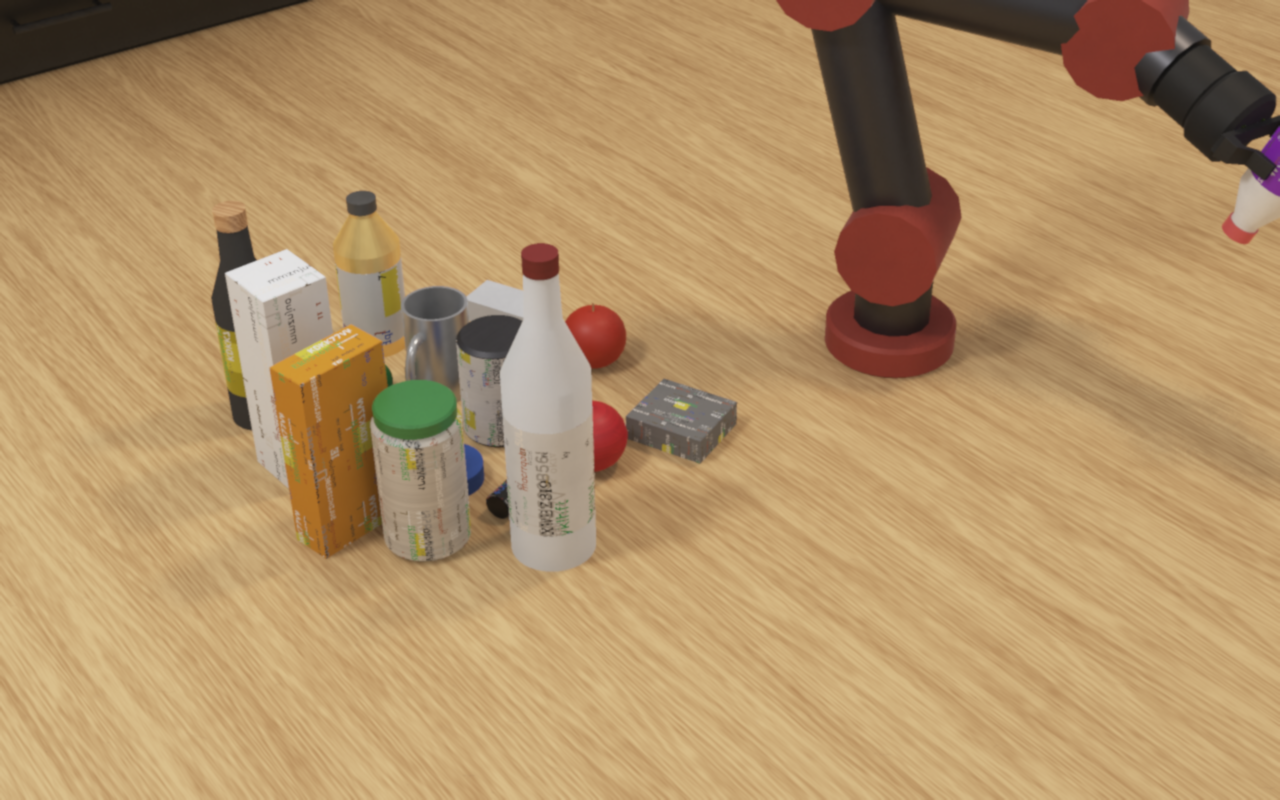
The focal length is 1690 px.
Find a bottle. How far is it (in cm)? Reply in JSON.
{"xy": [548, 427], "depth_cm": 139.2}
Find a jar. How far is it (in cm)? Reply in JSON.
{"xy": [421, 470], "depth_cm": 142.9}
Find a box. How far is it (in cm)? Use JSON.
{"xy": [331, 437], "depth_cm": 144.2}
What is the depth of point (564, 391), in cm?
137.8
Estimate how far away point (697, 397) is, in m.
1.65
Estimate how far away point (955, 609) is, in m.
1.44
